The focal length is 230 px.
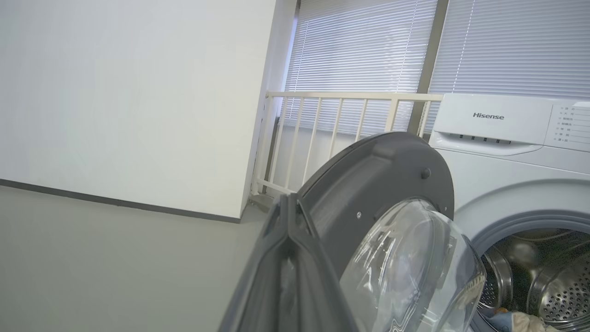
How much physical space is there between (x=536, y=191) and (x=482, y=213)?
99 millimetres

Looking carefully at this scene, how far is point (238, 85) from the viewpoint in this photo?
1462 millimetres

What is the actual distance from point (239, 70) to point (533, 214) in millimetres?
1488

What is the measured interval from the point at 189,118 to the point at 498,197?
1.52 m

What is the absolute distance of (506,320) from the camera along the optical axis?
471 mm

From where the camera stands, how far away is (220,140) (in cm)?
149.5

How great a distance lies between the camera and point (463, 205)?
18.72 inches

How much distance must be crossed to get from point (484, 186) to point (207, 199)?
1.48 meters

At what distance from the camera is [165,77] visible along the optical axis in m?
1.39

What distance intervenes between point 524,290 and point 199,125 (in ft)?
5.23

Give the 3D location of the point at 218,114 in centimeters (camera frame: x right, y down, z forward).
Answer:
(-49.0, -30.4, 146.9)

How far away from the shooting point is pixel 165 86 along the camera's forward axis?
1.40 metres

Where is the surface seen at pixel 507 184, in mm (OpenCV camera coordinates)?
(424, 47, 429)

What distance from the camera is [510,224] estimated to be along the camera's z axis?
42.3 centimetres

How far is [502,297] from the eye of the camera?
0.50 metres

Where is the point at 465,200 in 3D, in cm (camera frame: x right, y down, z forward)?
(36.9, 8.6, 47.2)

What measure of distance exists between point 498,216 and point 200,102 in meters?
1.50

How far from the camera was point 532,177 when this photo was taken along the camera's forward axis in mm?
404
